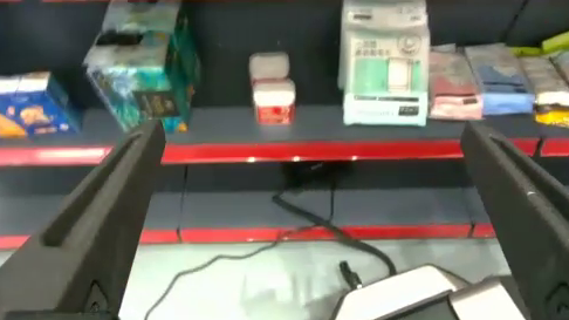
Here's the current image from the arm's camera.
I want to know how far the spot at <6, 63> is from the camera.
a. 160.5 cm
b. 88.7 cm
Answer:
b.
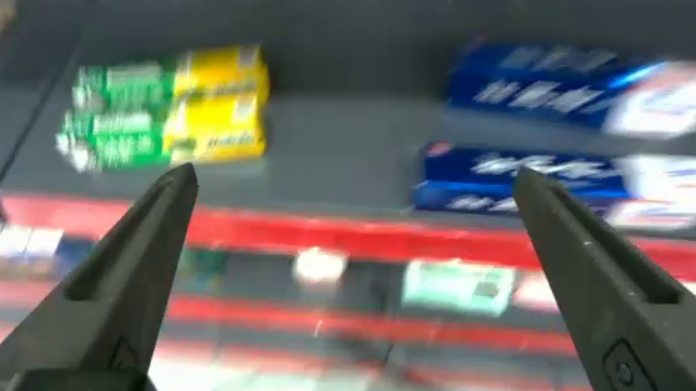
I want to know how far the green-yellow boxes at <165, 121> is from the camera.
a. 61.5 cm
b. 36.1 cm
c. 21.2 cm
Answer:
b.
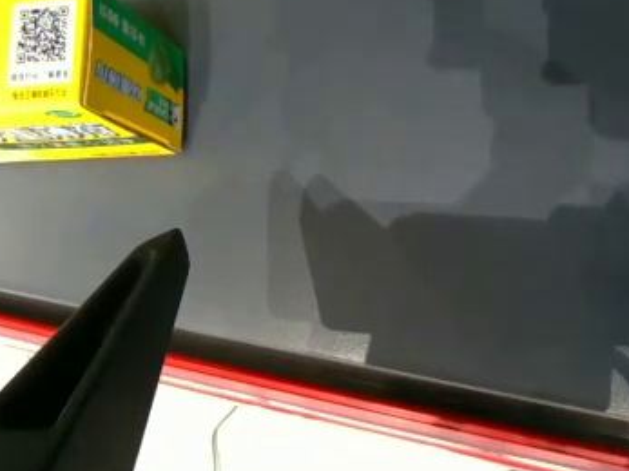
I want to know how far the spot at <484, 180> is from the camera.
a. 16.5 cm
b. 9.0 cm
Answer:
a.
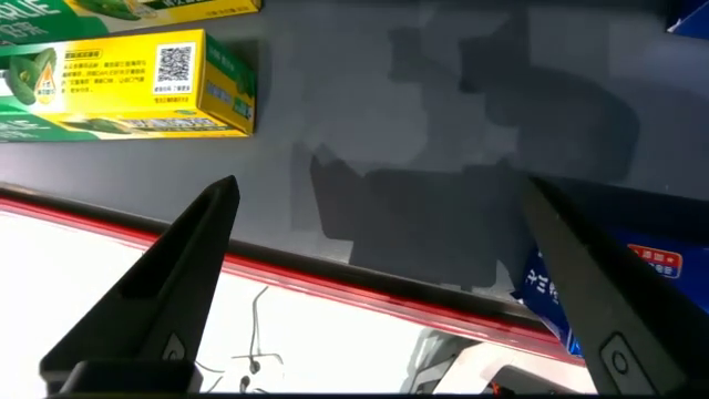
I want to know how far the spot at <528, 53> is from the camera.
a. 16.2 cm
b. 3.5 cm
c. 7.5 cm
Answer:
a.
